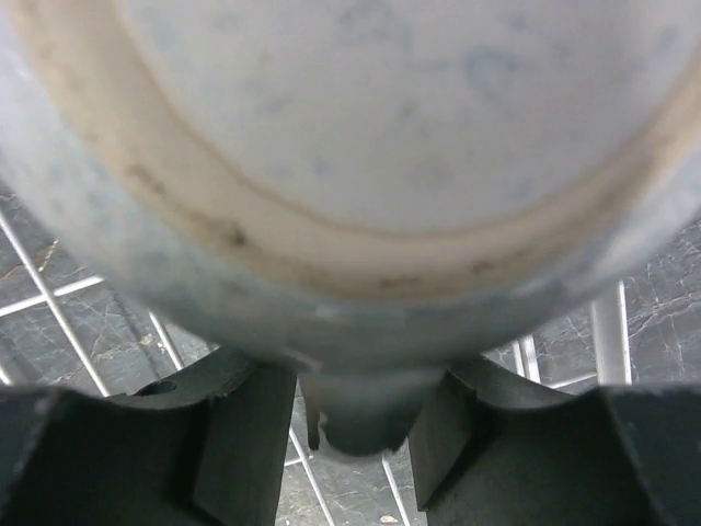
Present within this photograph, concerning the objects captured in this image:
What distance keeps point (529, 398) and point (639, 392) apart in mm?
35

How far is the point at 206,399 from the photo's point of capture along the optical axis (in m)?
0.066

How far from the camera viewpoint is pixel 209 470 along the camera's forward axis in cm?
6.0

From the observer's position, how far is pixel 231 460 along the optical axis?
0.228 feet

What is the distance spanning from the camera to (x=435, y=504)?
0.090 m

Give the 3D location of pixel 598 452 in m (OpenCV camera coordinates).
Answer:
(0.022, 0.017, 0.037)

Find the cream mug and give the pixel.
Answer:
(362, 132)

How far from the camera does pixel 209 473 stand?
6.1 cm

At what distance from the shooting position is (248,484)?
8.1 cm

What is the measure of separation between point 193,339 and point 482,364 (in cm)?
13.4

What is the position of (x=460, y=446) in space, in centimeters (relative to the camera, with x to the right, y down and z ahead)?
(1.8, 2.9, 6.9)

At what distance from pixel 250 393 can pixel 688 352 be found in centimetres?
21.0

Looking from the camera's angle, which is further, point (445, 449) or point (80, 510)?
point (445, 449)

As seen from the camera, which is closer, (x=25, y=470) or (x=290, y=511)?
(x=25, y=470)

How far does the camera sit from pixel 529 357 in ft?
0.633

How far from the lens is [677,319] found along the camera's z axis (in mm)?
190

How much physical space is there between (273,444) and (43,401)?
0.079 meters
